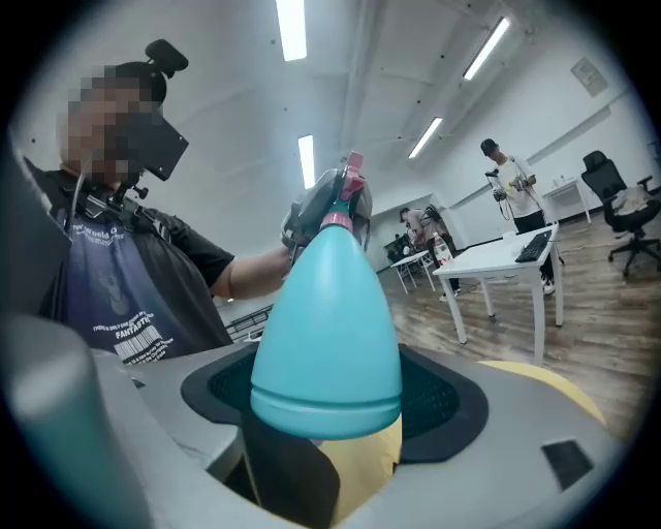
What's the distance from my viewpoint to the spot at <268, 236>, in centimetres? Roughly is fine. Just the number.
509
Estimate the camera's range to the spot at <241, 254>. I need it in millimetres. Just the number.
4993
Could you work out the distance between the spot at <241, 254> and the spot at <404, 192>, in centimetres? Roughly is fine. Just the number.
651
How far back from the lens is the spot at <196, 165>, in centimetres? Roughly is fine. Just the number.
266
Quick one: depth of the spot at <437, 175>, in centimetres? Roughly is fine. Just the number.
508
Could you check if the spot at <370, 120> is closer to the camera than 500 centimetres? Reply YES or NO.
YES
